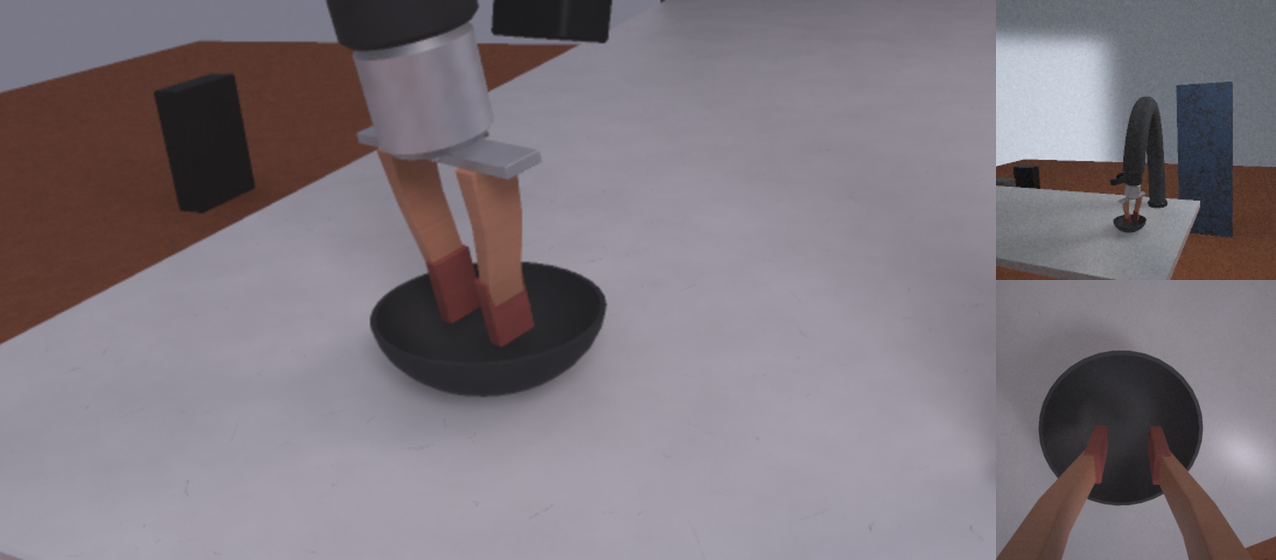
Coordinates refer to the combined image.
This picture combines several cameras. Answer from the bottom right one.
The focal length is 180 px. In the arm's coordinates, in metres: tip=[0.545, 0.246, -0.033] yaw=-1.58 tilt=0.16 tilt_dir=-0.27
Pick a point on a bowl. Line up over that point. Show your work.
Bowl: at (1127, 414)
Going straight down, the gripper lands at: (1126, 427)
Gap right in the image ≈ 0.001 m
Gap up in the image ≈ 0.012 m
Image right, in the arm's axes = (cos(yaw), sin(yaw)) = (cos(-1.58), sin(-1.58)) = (-0.009, -1.000)
Image up, in the arm's axes = (-sin(yaw), cos(yaw)) = (1.000, -0.009)
Move = gap right · image right + gap up · image up = 0.001 · (-0.009, -1.000) + 0.012 · (1.000, -0.009) = (0.012, -0.001) m
New position = tip + move = (0.545, 0.246) + (0.012, -0.001) = (0.557, 0.245) m
Distance to move = √(0.012² + (-0.001)²) = 0.012 m
Lined up before moving (within 0.02 m)? 0.012 < 0.02, so yes
